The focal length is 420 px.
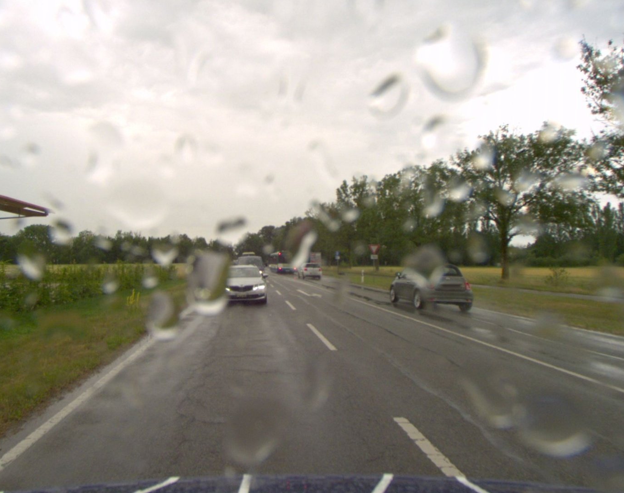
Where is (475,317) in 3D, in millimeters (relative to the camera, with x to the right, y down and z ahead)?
(4479, 2038, 12608)

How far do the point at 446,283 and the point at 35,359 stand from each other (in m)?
10.2

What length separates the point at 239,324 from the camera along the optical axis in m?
10.5

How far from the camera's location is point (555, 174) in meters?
30.6

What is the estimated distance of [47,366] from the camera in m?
6.17

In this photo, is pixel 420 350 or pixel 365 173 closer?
pixel 420 350

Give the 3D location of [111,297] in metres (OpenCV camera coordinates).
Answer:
(-10.38, 2.60, 19.82)

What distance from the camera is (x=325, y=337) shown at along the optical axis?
8930 mm

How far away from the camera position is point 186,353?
23.8ft

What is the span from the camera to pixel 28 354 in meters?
7.40

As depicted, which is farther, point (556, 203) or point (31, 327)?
point (556, 203)

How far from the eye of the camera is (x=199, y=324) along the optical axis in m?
10.7

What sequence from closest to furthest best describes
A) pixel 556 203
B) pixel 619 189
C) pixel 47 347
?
1. pixel 47 347
2. pixel 619 189
3. pixel 556 203

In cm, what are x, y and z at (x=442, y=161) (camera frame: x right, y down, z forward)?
(892, -598, 3203)

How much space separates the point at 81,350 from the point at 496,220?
30.5 meters

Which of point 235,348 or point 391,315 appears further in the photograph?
point 391,315

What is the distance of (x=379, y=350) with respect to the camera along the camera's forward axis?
7591 mm

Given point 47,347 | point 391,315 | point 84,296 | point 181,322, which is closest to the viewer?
point 47,347

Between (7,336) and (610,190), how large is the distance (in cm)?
2222

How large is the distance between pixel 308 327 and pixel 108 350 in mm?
4677

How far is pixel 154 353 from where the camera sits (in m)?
7.17

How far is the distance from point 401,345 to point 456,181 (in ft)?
77.0

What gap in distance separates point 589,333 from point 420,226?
32.2 metres
